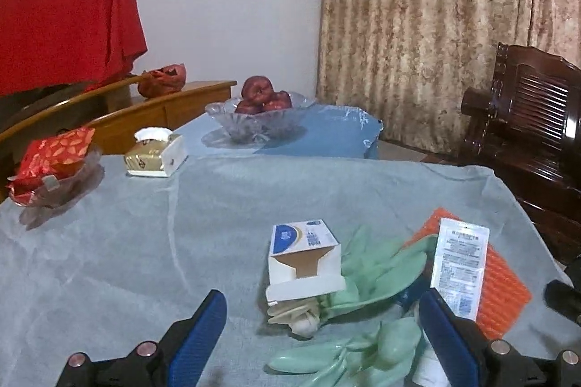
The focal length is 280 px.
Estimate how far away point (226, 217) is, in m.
0.352
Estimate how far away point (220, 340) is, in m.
0.201
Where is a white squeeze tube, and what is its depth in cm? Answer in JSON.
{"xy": [458, 266], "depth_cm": 20.2}
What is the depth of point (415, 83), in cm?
186.3
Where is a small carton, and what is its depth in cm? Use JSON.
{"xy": [303, 259], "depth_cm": 19.6}
